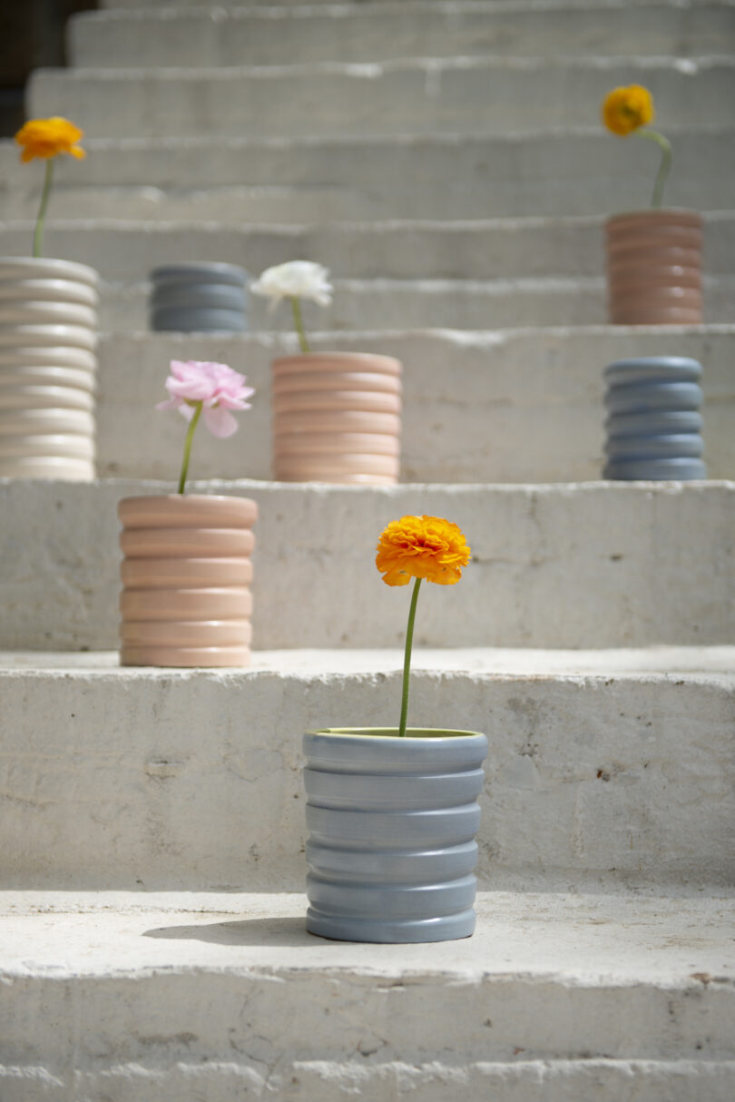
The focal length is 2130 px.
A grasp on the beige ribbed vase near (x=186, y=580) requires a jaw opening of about 0.11 m.
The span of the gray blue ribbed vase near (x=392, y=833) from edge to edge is 0.12 m.
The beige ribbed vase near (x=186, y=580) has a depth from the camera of 1.80 m.
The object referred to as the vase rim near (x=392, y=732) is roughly 0.13 m long.
